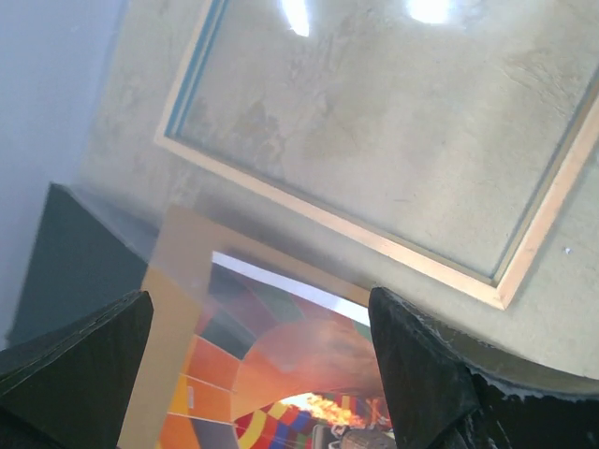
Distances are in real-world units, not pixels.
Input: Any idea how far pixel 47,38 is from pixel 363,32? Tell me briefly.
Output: ~406 millimetres
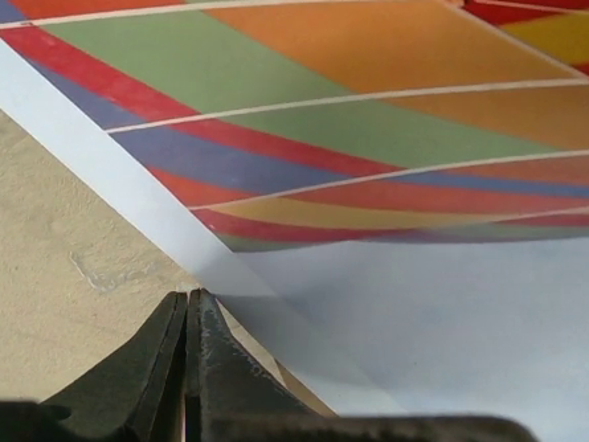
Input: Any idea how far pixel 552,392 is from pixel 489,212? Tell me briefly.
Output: ~50 millimetres
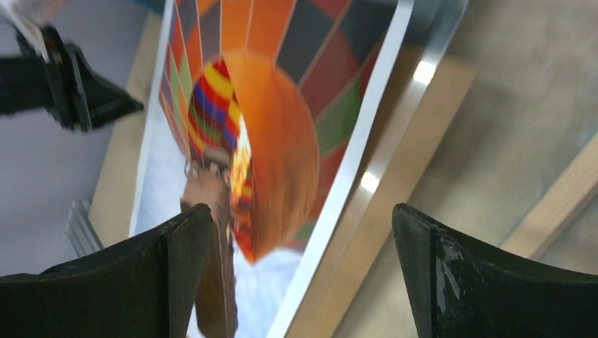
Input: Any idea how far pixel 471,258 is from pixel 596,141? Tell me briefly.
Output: ~158 millimetres
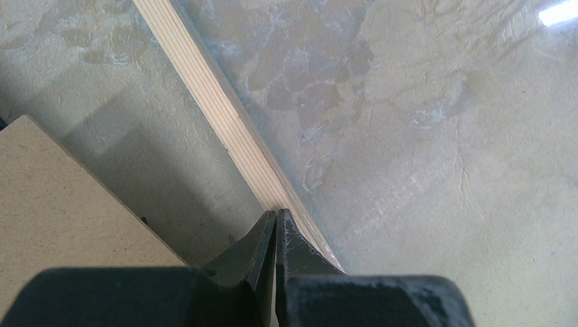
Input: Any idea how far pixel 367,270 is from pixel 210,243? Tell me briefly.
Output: ~97 millimetres
